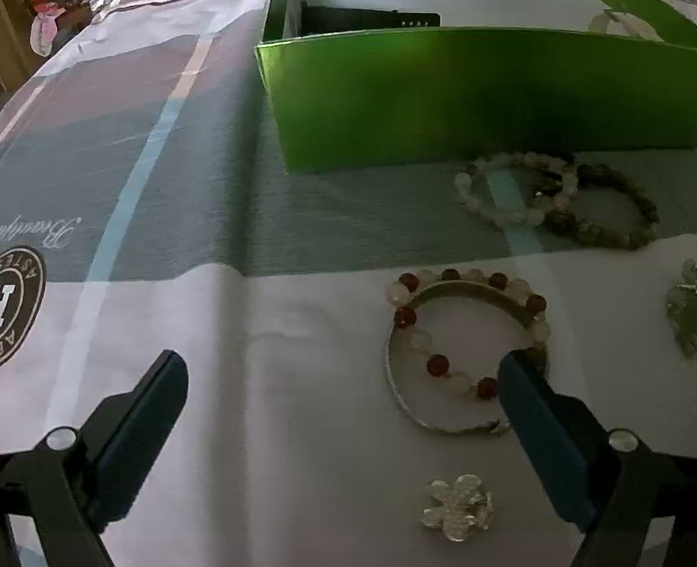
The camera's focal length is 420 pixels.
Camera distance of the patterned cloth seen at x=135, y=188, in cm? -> 21.2 cm
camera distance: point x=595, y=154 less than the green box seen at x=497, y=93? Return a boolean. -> False
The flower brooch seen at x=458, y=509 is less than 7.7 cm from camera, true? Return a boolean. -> False
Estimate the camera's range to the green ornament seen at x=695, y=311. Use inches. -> 5.4 in
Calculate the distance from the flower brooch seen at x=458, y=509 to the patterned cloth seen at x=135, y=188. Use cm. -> 22.0 cm
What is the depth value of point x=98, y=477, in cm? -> 6.4 cm
